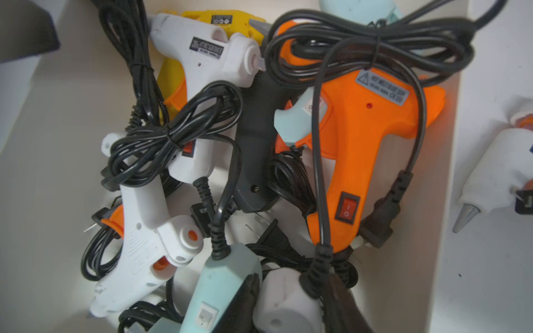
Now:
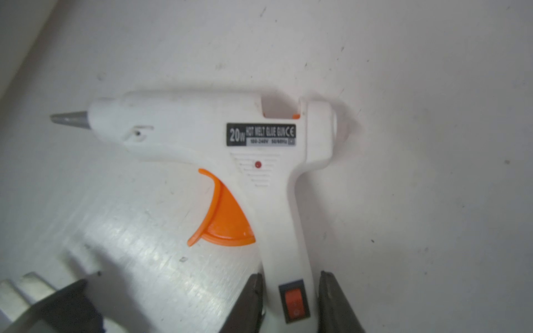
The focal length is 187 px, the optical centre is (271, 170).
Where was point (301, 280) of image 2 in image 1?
moved
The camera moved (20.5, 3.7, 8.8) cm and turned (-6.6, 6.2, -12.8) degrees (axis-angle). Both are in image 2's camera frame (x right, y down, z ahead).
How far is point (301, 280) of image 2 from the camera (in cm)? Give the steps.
In image 1: it moved, so can't triangulate
Depth by eye ≈ 7.2 cm
